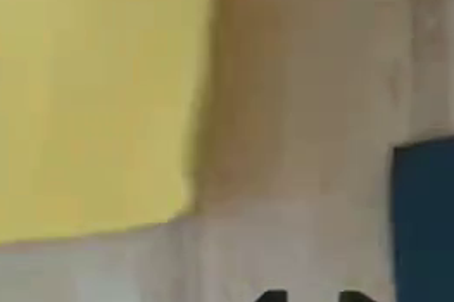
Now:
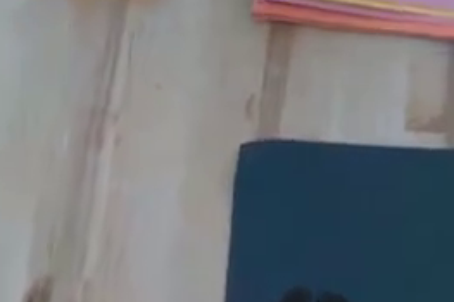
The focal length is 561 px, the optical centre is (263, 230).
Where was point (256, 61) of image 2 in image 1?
[395, 9]
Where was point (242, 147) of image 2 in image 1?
[395, 151]
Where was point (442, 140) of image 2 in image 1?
out of view
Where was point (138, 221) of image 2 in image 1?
[263, 280]
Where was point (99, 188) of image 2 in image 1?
[206, 240]
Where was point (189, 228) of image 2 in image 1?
[332, 283]
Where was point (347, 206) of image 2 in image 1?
out of view
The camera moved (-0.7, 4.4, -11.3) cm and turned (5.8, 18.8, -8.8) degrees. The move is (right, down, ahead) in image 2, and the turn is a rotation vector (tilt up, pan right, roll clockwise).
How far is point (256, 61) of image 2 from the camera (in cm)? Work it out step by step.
Same point in image 1: (395, 9)
Lens distortion: small
Corrected for the turn = (395, 9) rotated by (-5.8, -18.8, 8.8) degrees = (234, 85)
Shift in y = 85 − 61 = 24 px
Pixels from centre = 85 − 230 = -145 px
Depth = (focal length × move down − pixels from centre × move ahead) / shift = (561 × 4.4 − (-145) × (-11.3)) / 24 = (2468.4 − 1638.5) / 24 = 829.9 / 24 = 34.6 cm
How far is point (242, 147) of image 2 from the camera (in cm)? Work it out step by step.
Same point in image 1: (395, 151)
Lens distortion: small
Corrected for the turn = (395, 151) rotated by (-5.8, -18.8, 8.8) degrees = (215, 216)
Shift in y = 216 − 147 = 69 px
Pixels from centre = 216 − 230 = -14 px
Depth = (focal length × move down − pixels from centre × move ahead) / shift = (561 × 4.4 − (-14) × (-11.3)) / 69 = (2468.4 − 158.2) / 69 = 2310.2 / 69 = 33.5 cm
